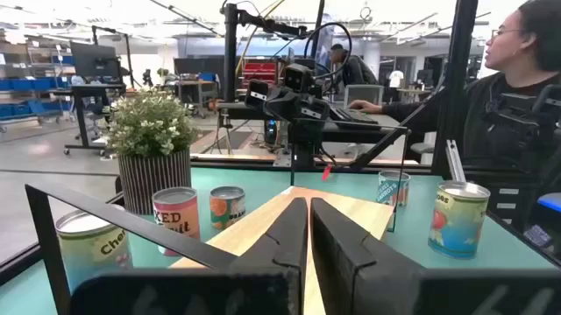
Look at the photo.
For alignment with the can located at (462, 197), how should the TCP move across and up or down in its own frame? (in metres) 0.237 m to the right, 0.126 m down
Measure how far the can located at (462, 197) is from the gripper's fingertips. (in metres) 0.370 m
